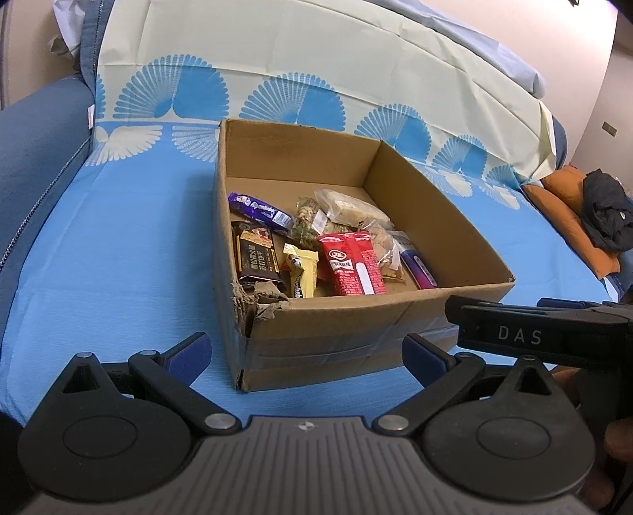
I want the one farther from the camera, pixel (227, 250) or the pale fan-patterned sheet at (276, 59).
The pale fan-patterned sheet at (276, 59).
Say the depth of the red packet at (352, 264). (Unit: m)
About 0.314 m.
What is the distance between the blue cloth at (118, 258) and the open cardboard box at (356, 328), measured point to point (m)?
About 0.298 m.
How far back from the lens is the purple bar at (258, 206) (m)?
About 0.369 m.
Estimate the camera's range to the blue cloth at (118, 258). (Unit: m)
About 0.313 m.
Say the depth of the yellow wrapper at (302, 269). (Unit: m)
About 0.283 m.
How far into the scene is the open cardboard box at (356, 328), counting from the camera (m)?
About 0.201 m.
